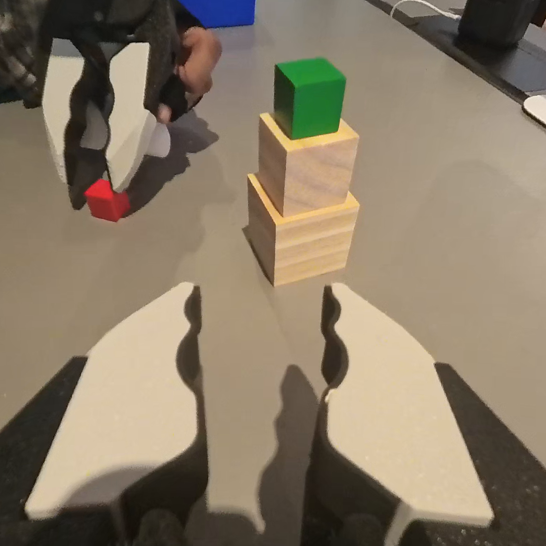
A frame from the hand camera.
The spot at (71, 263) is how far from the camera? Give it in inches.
It's 10.2 inches away.

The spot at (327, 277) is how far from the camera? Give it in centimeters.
Its depth is about 25.6 centimeters.

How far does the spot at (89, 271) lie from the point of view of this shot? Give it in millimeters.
Depth: 256 millimeters.

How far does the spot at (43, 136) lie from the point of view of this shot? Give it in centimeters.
About 37.5 centimeters.

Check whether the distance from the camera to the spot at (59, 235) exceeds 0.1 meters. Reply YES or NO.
YES

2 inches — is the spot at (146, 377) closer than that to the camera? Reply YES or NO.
NO

